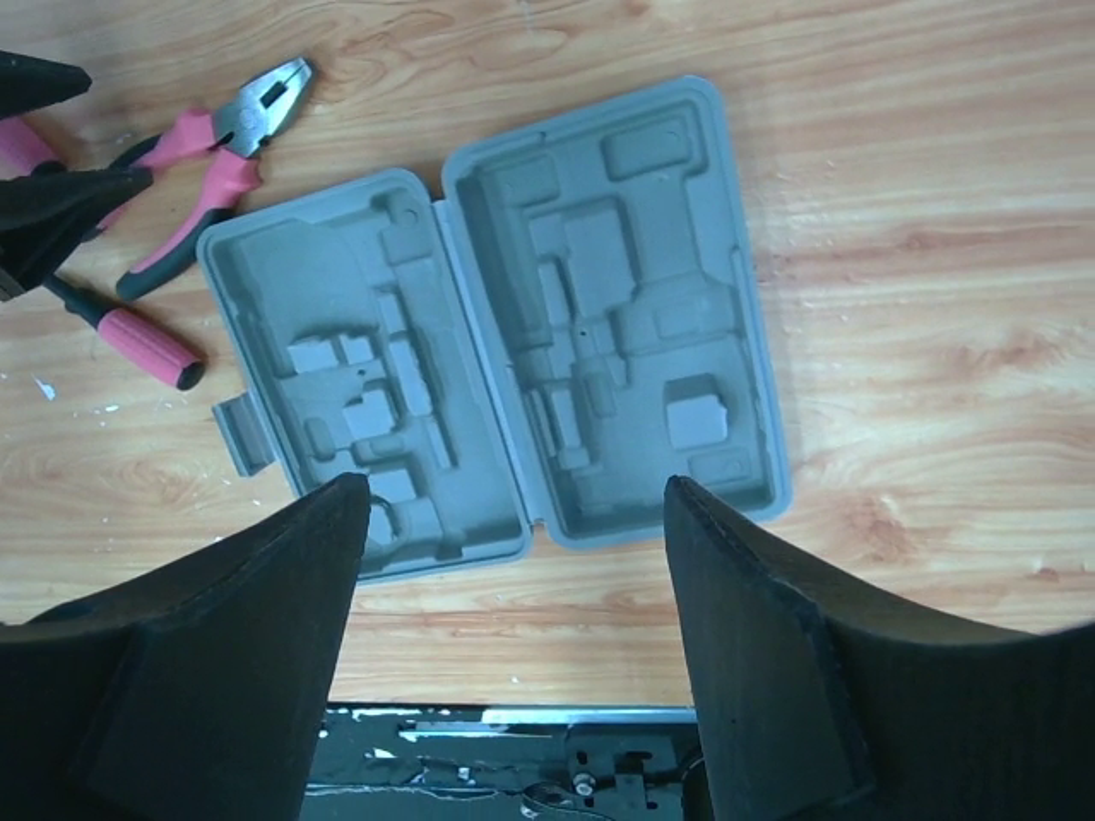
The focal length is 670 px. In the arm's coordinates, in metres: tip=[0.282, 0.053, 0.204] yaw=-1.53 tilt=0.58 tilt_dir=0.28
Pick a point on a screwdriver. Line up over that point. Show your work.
Screwdriver: pixel (124, 329)
Where the gripper would land: (586, 337)
Gap right in the image ~ -0.244 m
Gap up in the image ~ -0.003 m
Image right, in the arm's axes = (cos(yaw), sin(yaw)) = (cos(-1.53), sin(-1.53)) = (0.041, -0.999)
Image up, in the arm's axes = (-sin(yaw), cos(yaw)) = (0.999, 0.041)
Move = gap right * image right + gap up * image up = -0.244 * (0.041, -0.999) + (-0.003) * (0.999, 0.041) = (-0.013, 0.244) m
Goal = tip + move = (0.282, 0.053) + (-0.013, 0.244) = (0.269, 0.297) m
Length of the move = sqrt((-0.013)**2 + 0.244**2) = 0.244 m
Already lined up (within 0.02 m)? 0.244 >= 0.02, so no
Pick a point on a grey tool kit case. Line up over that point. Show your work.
Grey tool kit case: pixel (531, 346)
Where the gripper would land: (586, 337)
Gap right in the image ~ -0.026 m
Gap up in the image ~ -0.005 m
Image right, in the arm's axes = (cos(yaw), sin(yaw)) = (cos(-1.53), sin(-1.53)) = (0.041, -0.999)
Image up, in the arm's axes = (-sin(yaw), cos(yaw)) = (0.999, 0.041)
Move = gap right * image right + gap up * image up = -0.026 * (0.041, -0.999) + (-0.005) * (0.999, 0.041) = (-0.006, 0.026) m
Goal = tip + move = (0.282, 0.053) + (-0.006, 0.026) = (0.276, 0.079) m
Length of the move = sqrt((-0.006)**2 + 0.026**2) = 0.027 m
Already lined up (within 0.02 m)? 0.027 >= 0.02, so no
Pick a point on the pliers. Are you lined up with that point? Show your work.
Pliers: pixel (264, 110)
Where the gripper would land: (586, 337)
Gap right in the image ~ -0.150 m
Gap up in the image ~ 0.102 m
Image right, in the arm's axes = (cos(yaw), sin(yaw)) = (cos(-1.53), sin(-1.53)) = (0.041, -0.999)
Image up, in the arm's axes = (-sin(yaw), cos(yaw)) = (0.999, 0.041)
Move = gap right * image right + gap up * image up = -0.150 * (0.041, -0.999) + 0.102 * (0.999, 0.041) = (0.096, 0.154) m
Goal = tip + move = (0.282, 0.053) + (0.096, 0.154) = (0.378, 0.207) m
Length of the move = sqrt(0.096**2 + 0.154**2) = 0.181 m
Lined up (within 0.02 m)? 0.181 >= 0.02, so no
